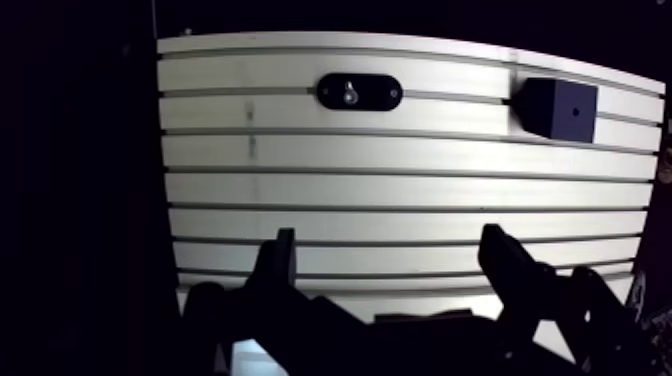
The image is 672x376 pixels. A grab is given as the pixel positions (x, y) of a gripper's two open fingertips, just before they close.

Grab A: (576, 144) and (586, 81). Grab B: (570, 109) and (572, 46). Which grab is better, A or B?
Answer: A

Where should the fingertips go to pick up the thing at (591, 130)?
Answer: [[562, 77], [566, 143]]

